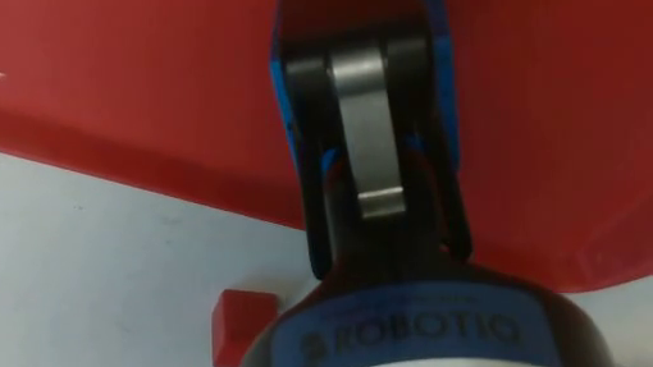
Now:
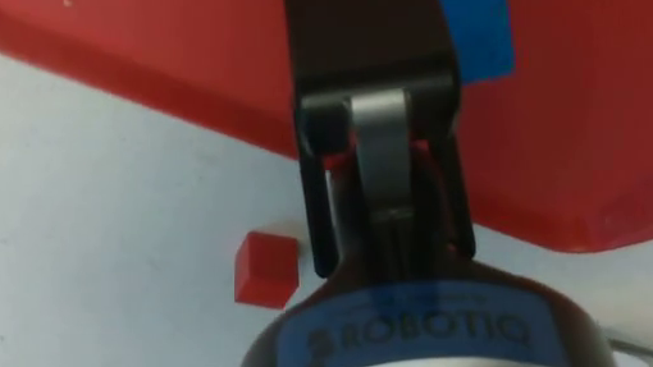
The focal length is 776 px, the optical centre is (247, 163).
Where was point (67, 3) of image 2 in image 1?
[0, 75]
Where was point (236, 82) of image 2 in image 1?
[194, 143]
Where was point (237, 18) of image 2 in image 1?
[189, 78]
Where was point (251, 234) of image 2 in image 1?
[226, 293]
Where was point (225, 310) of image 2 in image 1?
out of view
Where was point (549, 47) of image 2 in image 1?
[528, 89]
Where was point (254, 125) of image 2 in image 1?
[217, 187]
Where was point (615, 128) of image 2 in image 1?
[604, 165]
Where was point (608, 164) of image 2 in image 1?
[599, 201]
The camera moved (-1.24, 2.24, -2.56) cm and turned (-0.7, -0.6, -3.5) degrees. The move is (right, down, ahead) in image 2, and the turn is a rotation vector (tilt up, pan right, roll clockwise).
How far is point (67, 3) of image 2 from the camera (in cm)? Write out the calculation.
In image 1: (0, 75)
Lens distortion: small
Corrected for the turn = (0, 75) rotated by (0.7, 0.6, 3.5) degrees = (15, 51)
Parallax in x = 15 - 67 = -52 px
Pixels from centre = 15 - 247 = -232 px
Depth = (focal length * move right - pixels from centre * move ahead) / parallax = (776 * (-1.24) - (-232) * (-2.56)) / (-52) = (-962.24 - 593.92) / (-52) = -1556.16 / (-52) = 29.9 cm
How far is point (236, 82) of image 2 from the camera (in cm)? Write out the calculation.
In image 1: (194, 143)
Lens distortion: small
Corrected for the turn = (194, 143) rotated by (0.7, 0.6, 3.5) degrees = (204, 131)
Parallax in y = 131 - 82 = 49 px
Pixels from centre = 131 - 163 = -32 px
Depth = (focal length * move down - pixels from centre * move ahead) / parallax = (776 * 2.24 - (-32) * (-2.56)) / 49 = (1738.24 - 81.92) / 49 = 1656.32 / 49 = 33.8 cm
